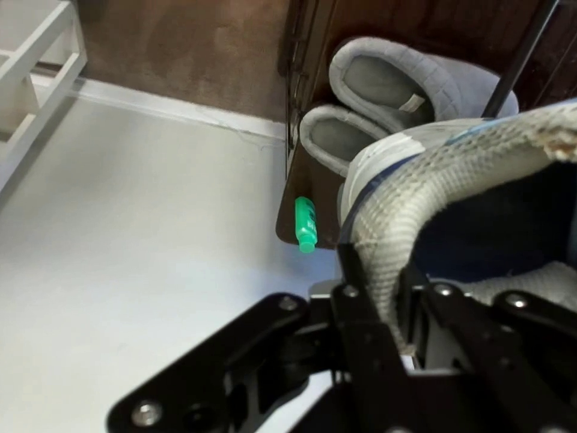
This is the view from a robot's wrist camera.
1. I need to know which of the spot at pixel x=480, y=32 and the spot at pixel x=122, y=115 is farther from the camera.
The spot at pixel x=122, y=115
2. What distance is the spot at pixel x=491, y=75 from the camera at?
53.7 cm
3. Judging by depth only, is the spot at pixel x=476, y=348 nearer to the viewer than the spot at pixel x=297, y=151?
Yep
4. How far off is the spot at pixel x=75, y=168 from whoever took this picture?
112.1 cm
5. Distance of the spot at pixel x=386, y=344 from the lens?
9.6 cm
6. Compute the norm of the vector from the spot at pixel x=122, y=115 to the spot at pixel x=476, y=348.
139.3 cm
